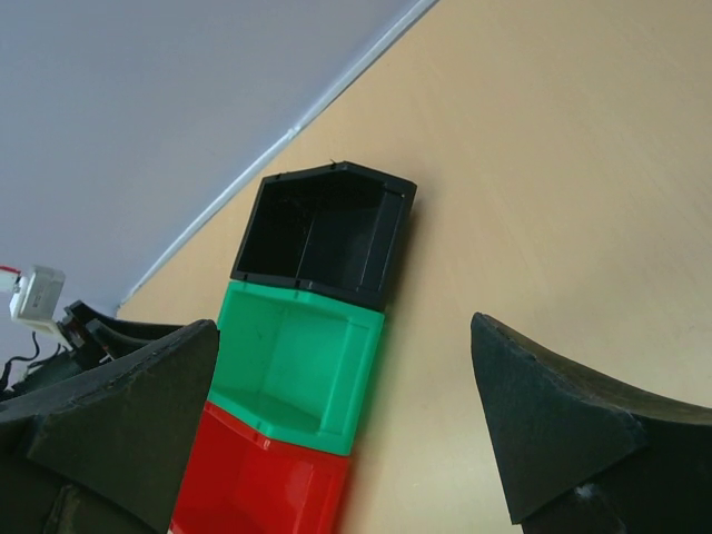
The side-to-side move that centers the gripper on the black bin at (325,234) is 3.0 cm to the left.
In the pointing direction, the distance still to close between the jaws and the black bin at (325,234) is 27.0 cm.
